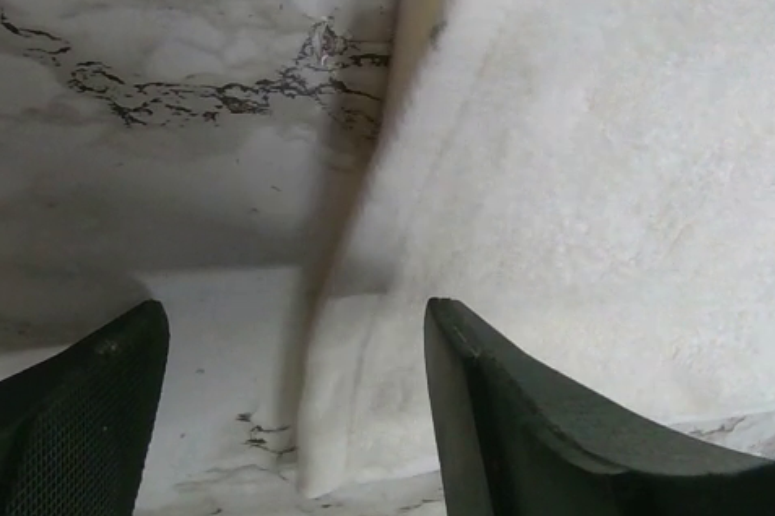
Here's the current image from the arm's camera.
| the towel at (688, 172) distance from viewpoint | 0.178 meters |
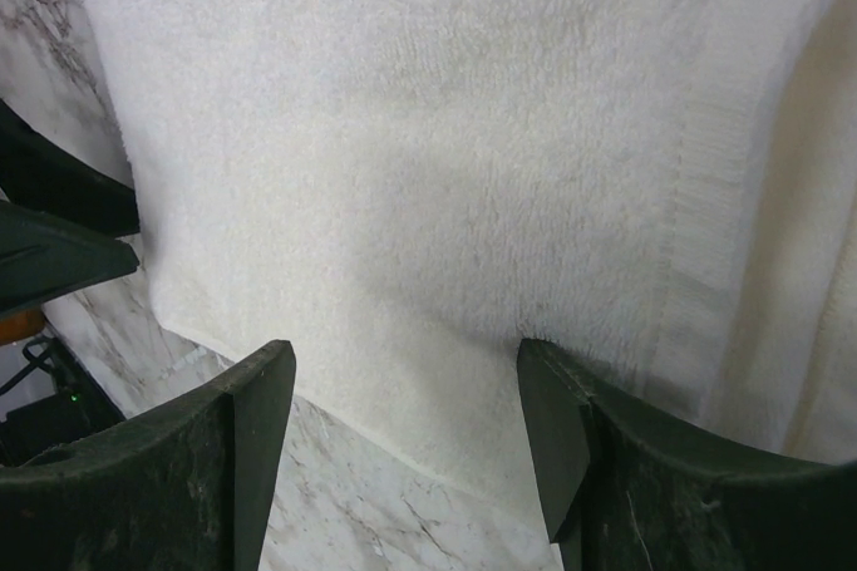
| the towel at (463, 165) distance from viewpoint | 0.139 meters |
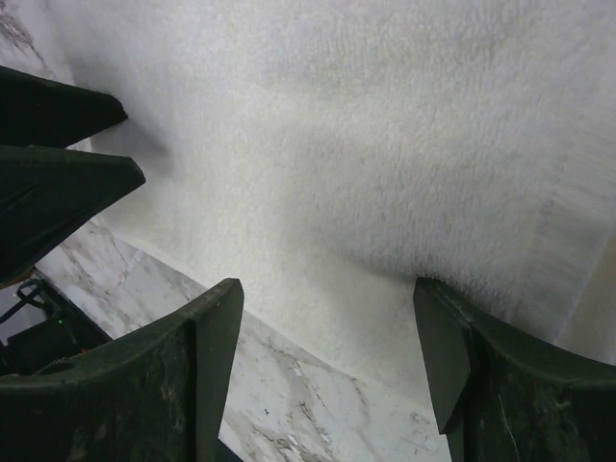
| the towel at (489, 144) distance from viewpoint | 0.116 meters |
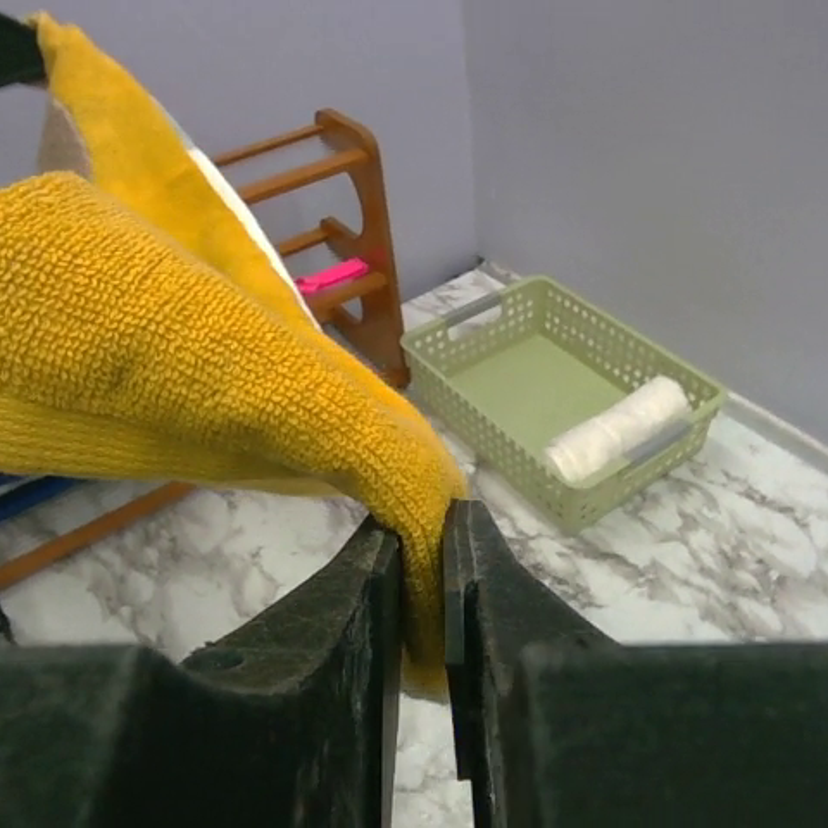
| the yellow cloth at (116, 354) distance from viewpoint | 0.138 meters |
